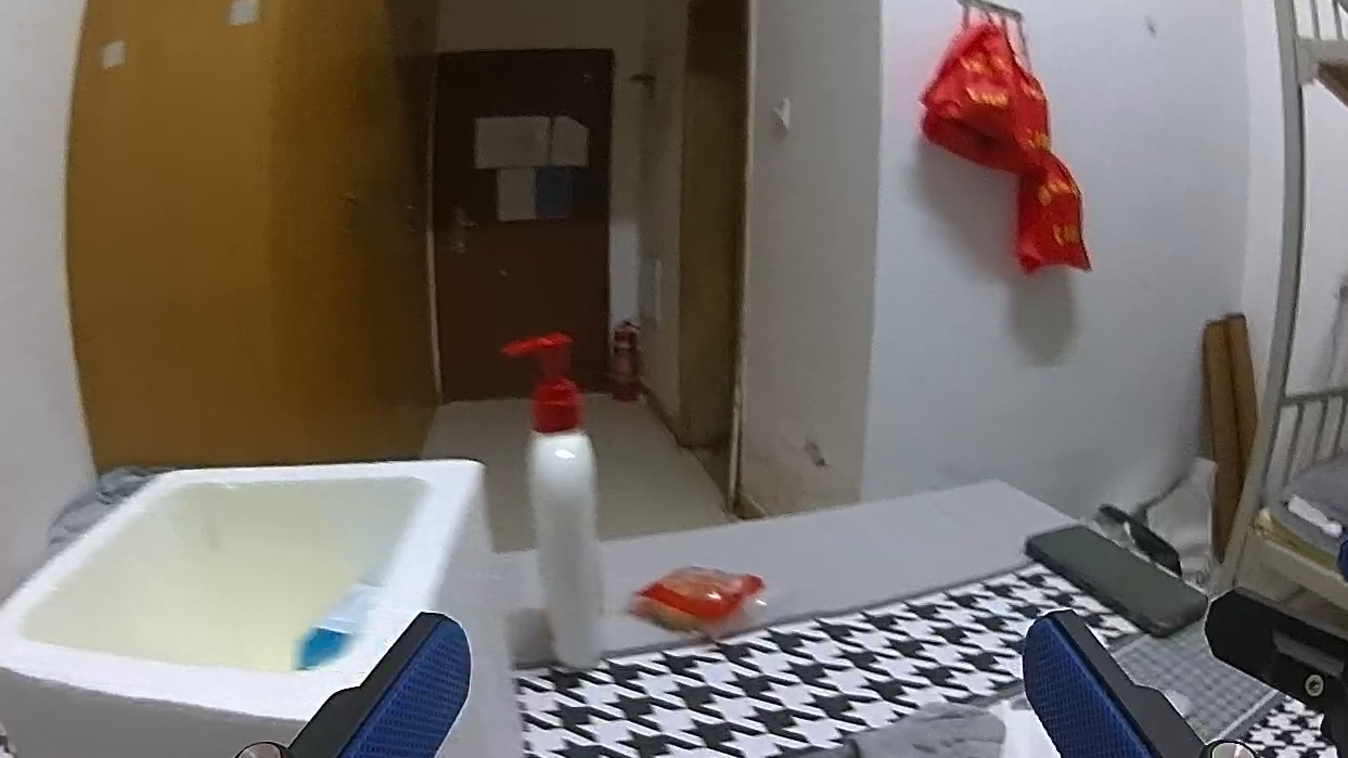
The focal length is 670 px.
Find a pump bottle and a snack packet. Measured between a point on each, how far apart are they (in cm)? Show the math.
Pump bottle: at (566, 532), depth ≈ 35.9 cm
Snack packet: at (700, 599), depth ≈ 43.2 cm
Difference in the image plane ≈ 8.9 cm
Depth difference = 43.2 - 35.9 = 7.3 cm
Distance = sqrt(difference in the image plane^2 + depth difference^2) = sqrt(8.9^2 + 7.3^2) = 11.5 cm
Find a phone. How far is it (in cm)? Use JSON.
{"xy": [1116, 577], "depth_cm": 46.5}
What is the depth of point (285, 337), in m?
1.181
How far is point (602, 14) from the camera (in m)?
3.312
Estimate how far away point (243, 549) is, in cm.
24.9
